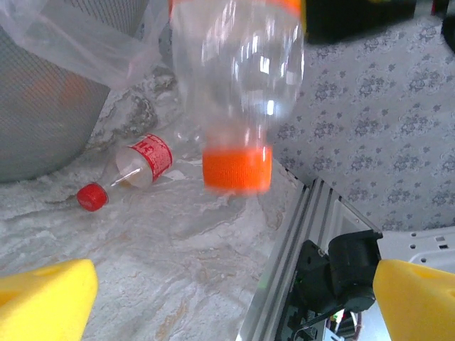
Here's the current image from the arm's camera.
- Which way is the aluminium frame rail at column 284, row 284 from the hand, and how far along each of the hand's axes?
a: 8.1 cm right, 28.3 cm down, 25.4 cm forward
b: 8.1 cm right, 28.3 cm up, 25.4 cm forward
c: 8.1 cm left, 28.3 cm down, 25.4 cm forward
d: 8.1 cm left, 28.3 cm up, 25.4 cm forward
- a
